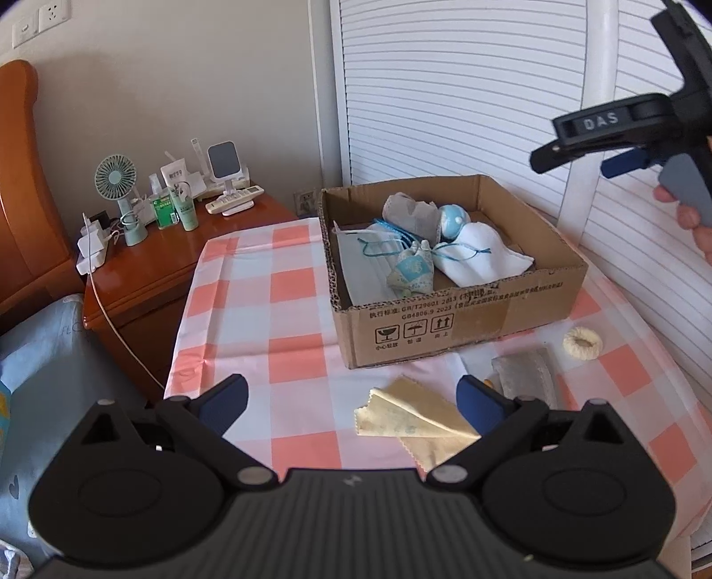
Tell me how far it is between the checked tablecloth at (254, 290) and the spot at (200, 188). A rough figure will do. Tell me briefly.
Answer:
Looks like 0.50 m.
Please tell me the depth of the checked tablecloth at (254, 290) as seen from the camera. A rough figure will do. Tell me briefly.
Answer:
Roughly 0.40 m.
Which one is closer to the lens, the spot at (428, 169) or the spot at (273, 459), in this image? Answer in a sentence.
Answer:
The spot at (273, 459) is the nearer one.
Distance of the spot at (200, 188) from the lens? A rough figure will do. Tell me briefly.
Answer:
0.74 m from the camera.
